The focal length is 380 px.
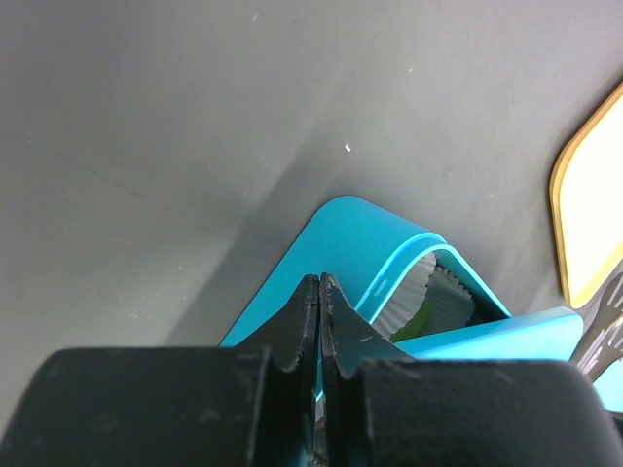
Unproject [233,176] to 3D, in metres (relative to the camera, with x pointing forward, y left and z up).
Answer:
(0.151, 0.033, 0.023)

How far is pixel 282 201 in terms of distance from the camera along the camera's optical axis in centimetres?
16.7

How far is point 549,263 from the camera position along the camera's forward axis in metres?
0.350

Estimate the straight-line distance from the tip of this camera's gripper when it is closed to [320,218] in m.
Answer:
0.036

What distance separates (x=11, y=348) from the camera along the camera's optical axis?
0.128 m

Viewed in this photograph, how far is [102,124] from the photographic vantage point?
12.0 centimetres

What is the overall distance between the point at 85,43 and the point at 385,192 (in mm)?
142

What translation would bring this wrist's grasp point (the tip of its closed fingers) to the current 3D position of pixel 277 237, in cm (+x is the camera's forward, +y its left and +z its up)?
(2.4, 1.8, 1.7)

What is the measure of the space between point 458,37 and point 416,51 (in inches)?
1.15

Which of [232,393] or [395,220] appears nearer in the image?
[232,393]

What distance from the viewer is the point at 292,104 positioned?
154 mm

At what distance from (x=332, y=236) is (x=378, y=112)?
6.6 centimetres

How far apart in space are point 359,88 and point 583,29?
0.608 ft

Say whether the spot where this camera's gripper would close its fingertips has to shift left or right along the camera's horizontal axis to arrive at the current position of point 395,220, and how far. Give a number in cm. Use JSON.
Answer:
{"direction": "right", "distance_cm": 3.2}

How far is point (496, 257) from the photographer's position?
0.292 metres

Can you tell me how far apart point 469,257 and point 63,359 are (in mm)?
271

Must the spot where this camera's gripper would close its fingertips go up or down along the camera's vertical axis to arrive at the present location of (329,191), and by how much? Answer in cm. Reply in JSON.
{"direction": "up", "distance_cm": 3.9}

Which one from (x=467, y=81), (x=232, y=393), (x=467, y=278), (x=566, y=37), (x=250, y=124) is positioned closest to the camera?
(x=232, y=393)

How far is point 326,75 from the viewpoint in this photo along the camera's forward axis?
15.8 cm

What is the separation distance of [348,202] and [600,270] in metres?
0.381

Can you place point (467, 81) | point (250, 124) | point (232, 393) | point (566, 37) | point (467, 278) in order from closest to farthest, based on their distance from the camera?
point (232, 393) → point (250, 124) → point (467, 278) → point (467, 81) → point (566, 37)

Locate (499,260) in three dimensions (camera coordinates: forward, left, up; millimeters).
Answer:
(296, -144, -20)

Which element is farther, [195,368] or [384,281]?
[384,281]

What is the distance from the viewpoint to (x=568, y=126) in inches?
11.01

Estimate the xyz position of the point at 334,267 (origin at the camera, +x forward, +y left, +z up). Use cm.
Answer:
(15.1, -0.7, -1.3)

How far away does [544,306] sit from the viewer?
384mm

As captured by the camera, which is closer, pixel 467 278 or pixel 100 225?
pixel 100 225
